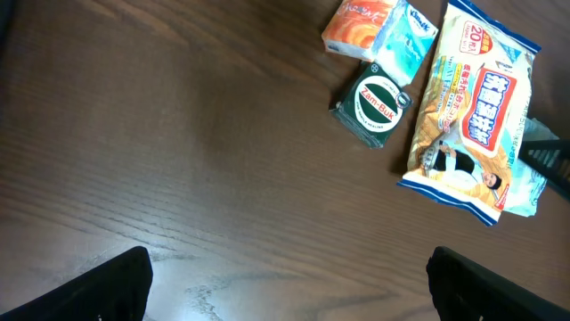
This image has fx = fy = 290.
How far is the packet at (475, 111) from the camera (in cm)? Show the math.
Real span ~ 11.1 cm
Edges: (423, 98), (524, 125)
Span in the image = sqrt((524 - 423)**2 + (125 - 98)**2) = 105 px
Depth = focal length * real span / span in the image = 290 * 11.1 / 105 = 30.7 cm
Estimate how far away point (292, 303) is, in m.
0.286
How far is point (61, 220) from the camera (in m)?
0.233
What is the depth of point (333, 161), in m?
0.297
